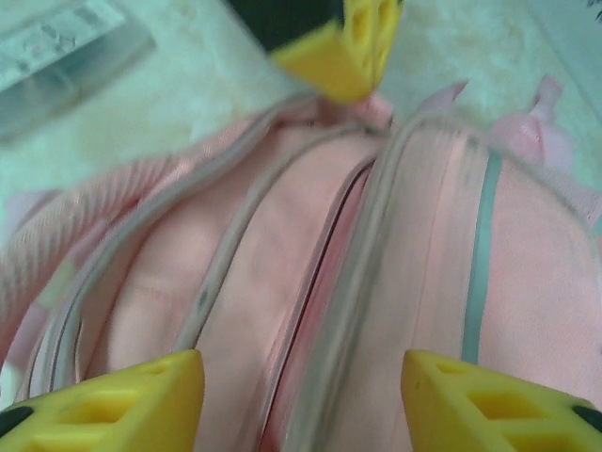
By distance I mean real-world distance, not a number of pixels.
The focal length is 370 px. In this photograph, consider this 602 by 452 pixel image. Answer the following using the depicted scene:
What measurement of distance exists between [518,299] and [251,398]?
11.7cm

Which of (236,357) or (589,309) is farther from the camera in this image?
(589,309)

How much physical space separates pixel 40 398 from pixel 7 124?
193 millimetres

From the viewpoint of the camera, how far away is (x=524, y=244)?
16.5 centimetres

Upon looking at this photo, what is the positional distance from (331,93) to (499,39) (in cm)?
37.6

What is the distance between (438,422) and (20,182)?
21.9 cm

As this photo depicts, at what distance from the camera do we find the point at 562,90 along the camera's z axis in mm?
422

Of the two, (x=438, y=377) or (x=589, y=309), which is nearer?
(x=438, y=377)

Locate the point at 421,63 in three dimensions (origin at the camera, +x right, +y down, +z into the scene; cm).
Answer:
(11.5, -15.8, 34.9)

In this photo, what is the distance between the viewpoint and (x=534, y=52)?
1.426 feet

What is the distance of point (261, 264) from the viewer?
0.150 meters

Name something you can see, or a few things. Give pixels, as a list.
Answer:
- clear case (56,56)

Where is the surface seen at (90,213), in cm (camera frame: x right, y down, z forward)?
(-8.0, -0.6, 14.0)

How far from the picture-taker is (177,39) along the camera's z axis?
0.857ft

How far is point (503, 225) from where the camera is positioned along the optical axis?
0.163 m

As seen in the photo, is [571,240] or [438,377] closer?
[438,377]

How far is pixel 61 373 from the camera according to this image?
11.2 cm

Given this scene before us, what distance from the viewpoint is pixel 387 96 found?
0.315 meters
